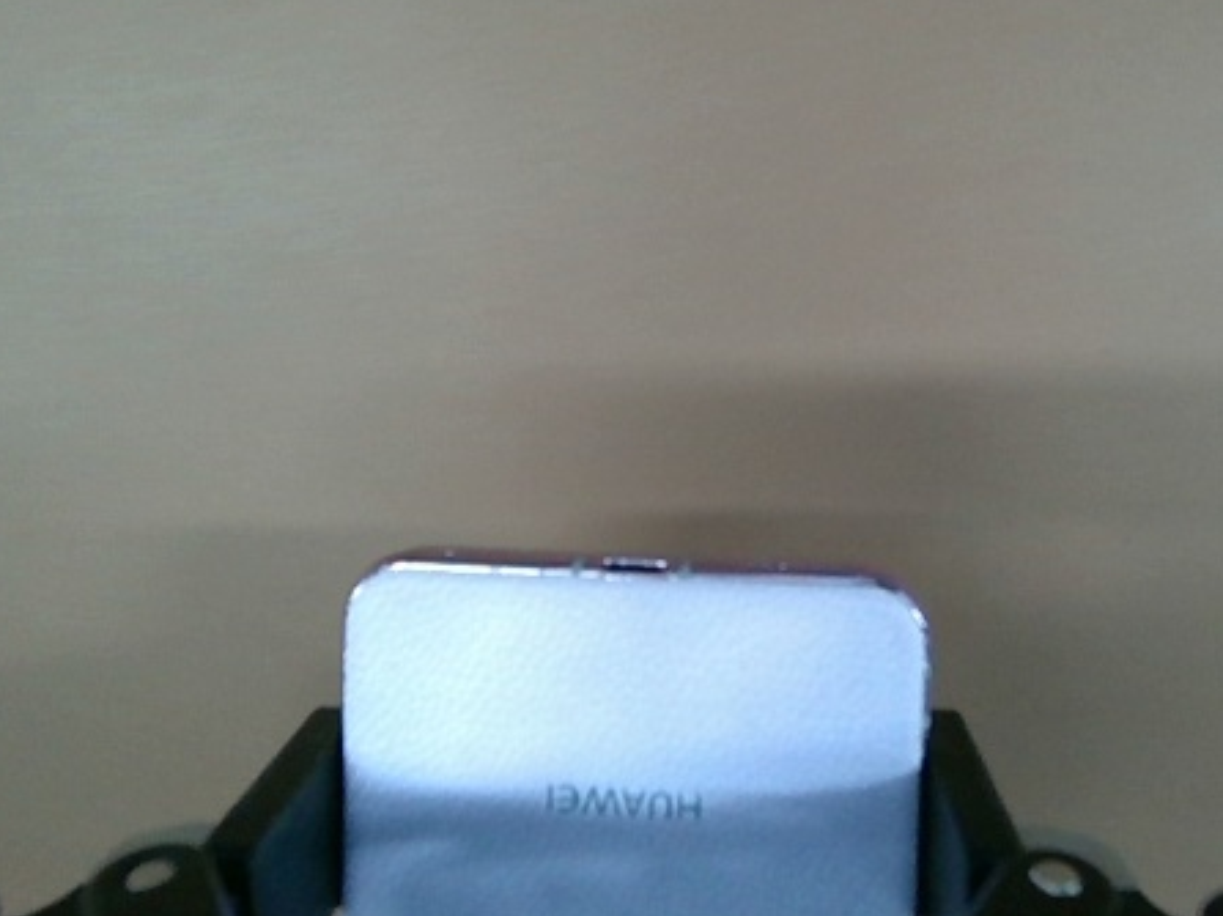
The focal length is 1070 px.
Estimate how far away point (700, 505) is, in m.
0.23
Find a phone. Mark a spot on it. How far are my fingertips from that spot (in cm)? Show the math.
Where the fingertips would meet: at (647, 750), depth ≈ 16.4 cm
Phone: at (634, 772), depth ≈ 13.5 cm
Forward = object depth - fingertip depth = 13.5 - 16.4 = -2.9 cm
Right of the fingertips ≈ 0.0 cm
Down from the fingertips ≈ -0.8 cm
Distance = sqrt(forward^2 + right^2 + down^2) = sqrt((-2.9)^2 + 0.0^2 + (-0.8)^2) = 3.0 cm
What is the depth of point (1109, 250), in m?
0.23
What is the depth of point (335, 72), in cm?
21.9
